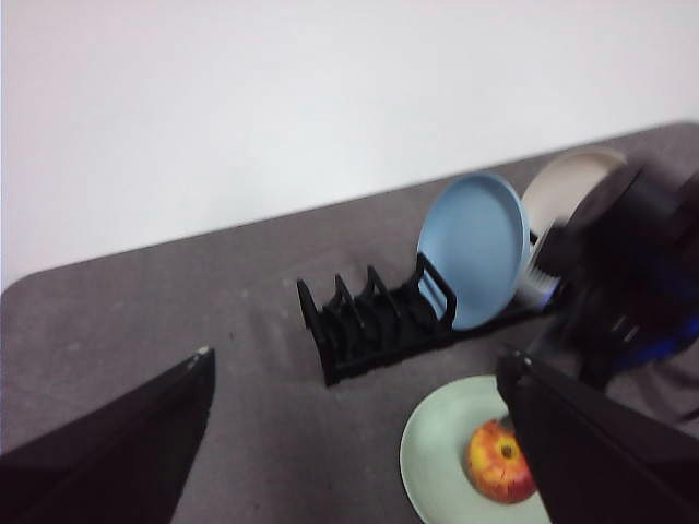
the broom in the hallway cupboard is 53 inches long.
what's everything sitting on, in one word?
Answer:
table
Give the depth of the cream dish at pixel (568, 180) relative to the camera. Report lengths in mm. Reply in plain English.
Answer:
The scene depth at the cream dish at pixel (568, 180) is 693 mm.
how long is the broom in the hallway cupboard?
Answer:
the broom is 53 inches long.
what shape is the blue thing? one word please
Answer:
round
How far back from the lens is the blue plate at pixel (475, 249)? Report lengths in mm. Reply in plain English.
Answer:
The range from the camera to the blue plate at pixel (475, 249) is 640 mm.
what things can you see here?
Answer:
there's a black rack, a blue plate, a beige plate, a pale green plate and a red and yellow fruit that looks like an apple.
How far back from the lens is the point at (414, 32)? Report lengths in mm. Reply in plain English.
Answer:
The z-distance from the camera to the point at (414, 32) is 804 mm.
